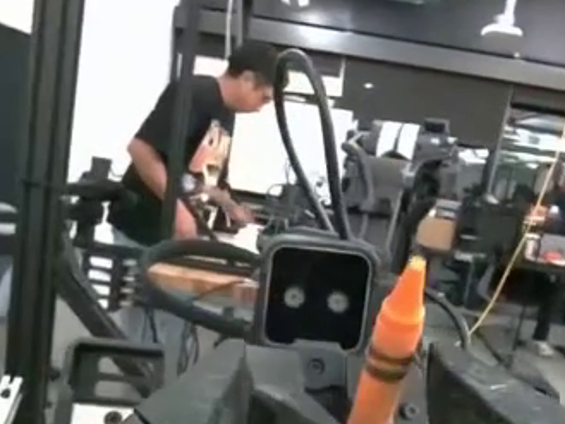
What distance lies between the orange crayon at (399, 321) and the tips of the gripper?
~1.6 cm
